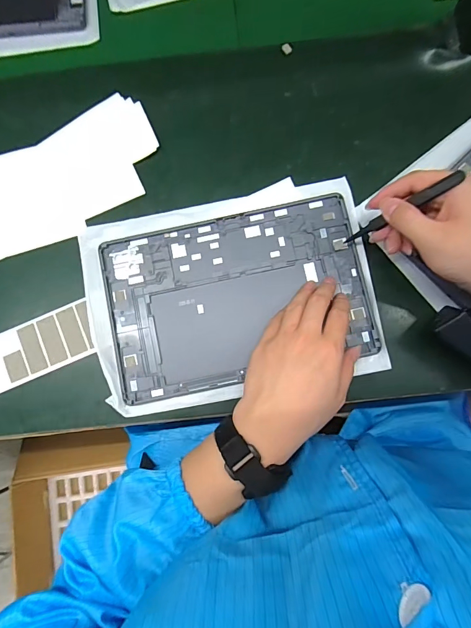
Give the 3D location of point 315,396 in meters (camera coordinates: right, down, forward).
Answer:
(0.063, 0.064, 0.289)

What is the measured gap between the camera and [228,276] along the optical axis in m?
0.377

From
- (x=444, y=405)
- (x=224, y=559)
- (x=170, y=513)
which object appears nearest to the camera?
(x=224, y=559)

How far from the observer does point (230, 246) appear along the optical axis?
383 millimetres

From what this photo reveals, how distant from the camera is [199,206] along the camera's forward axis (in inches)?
15.30

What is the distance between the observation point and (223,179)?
0.398 m

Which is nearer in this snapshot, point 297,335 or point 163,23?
point 297,335

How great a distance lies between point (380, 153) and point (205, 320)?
0.845ft

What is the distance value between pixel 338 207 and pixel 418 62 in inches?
7.59

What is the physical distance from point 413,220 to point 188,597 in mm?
309

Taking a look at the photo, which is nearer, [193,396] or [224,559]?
[224,559]

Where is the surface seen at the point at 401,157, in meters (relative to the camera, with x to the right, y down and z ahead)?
(0.175, -0.166, 0.390)

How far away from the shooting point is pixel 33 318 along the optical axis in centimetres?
38.5

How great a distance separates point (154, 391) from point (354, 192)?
0.944ft

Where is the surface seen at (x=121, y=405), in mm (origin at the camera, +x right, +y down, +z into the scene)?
(-111, 89, 360)

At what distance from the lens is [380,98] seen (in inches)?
15.99

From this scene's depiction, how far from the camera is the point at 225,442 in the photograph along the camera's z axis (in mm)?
287

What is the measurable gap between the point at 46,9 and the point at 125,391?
1.500 feet

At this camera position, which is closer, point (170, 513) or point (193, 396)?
point (170, 513)

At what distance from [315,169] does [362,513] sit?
12.66 inches

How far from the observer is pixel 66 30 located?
0.430m

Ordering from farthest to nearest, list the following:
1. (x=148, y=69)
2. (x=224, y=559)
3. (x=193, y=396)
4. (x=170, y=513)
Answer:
(x=148, y=69) → (x=193, y=396) → (x=170, y=513) → (x=224, y=559)

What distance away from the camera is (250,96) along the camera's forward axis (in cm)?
40.5
